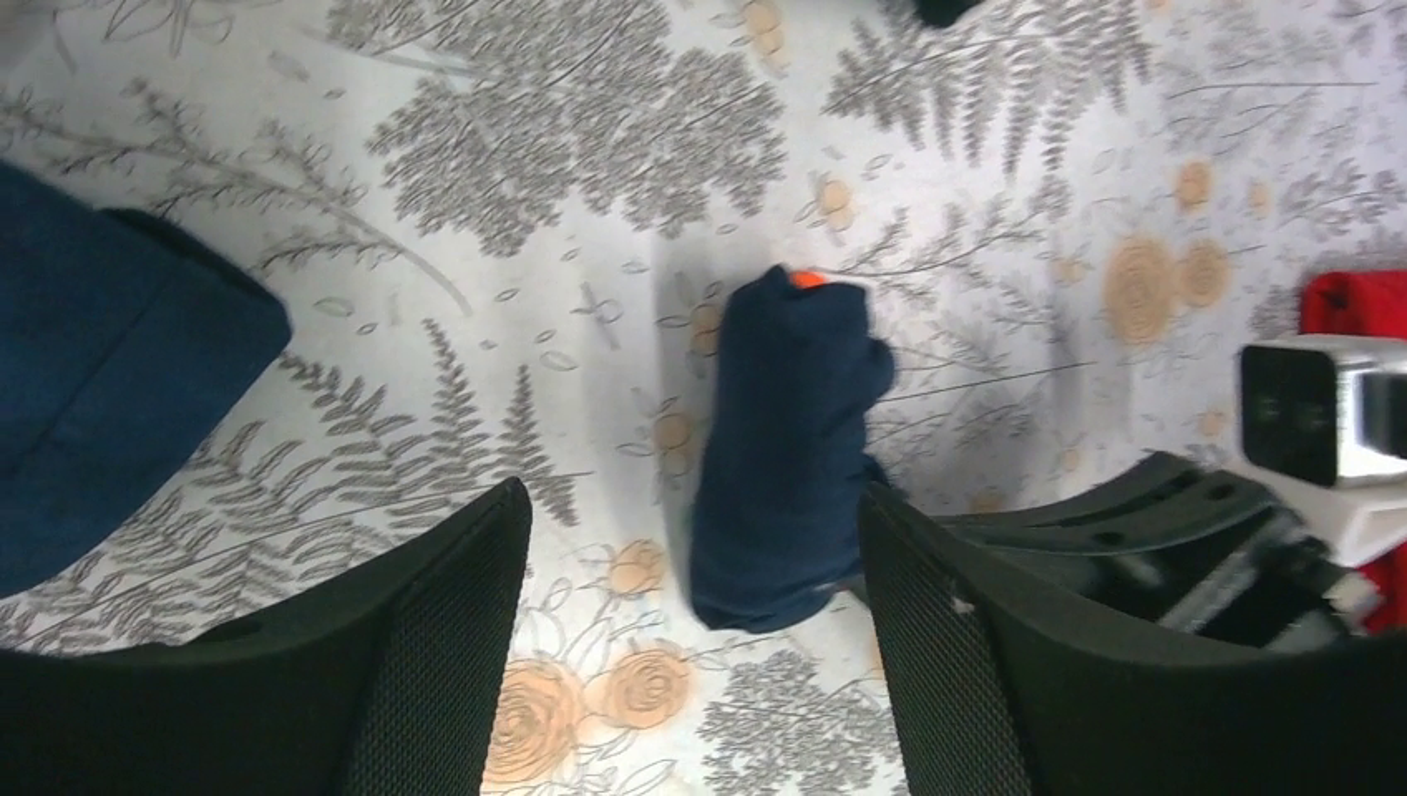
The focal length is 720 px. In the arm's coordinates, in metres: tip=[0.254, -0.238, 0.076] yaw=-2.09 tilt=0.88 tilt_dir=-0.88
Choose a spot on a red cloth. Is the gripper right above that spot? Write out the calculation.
Red cloth: at (1351, 302)
Where the gripper would land: (605, 451)
Gap right in the image ≈ 0.347 m
Gap up in the image ≈ 0.056 m
Image right, in the arm's axes = (cos(yaw), sin(yaw)) = (cos(-2.09), sin(-2.09)) = (-0.496, -0.868)
Image up, in the arm's axes = (-sin(yaw), cos(yaw)) = (0.868, -0.496)
Move = gap right · image right + gap up · image up = 0.347 · (-0.496, -0.868) + 0.056 · (0.868, -0.496) = (-0.124, -0.329) m
New position = tip + move = (0.254, -0.238) + (-0.124, -0.329) = (0.130, -0.567) m
Length of the move = √((-0.124)² + (-0.329)²) = 0.352 m
Lined up (within 0.02 m)? 0.352 ≥ 0.02, so no
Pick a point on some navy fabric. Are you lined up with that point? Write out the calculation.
Navy fabric: at (803, 364)
Where the gripper would land: (605, 451)
Gap right in the image ≈ 0.035 m
Gap up in the image ≈ 0.028 m
Image right, in the arm's axes = (cos(yaw), sin(yaw)) = (cos(-2.09), sin(-2.09)) = (-0.496, -0.868)
Image up, in the arm's axes = (-sin(yaw), cos(yaw)) = (0.868, -0.496)
Move = gap right · image right + gap up · image up = 0.035 · (-0.496, -0.868) + 0.028 · (0.868, -0.496) = (0.007, -0.044) m
New position = tip + move = (0.254, -0.238) + (0.007, -0.044) = (0.261, -0.282) m
Length of the move = √(0.007² + (-0.044)²) = 0.045 m
Lined up (within 0.02 m)? 0.045 ≥ 0.02, so no
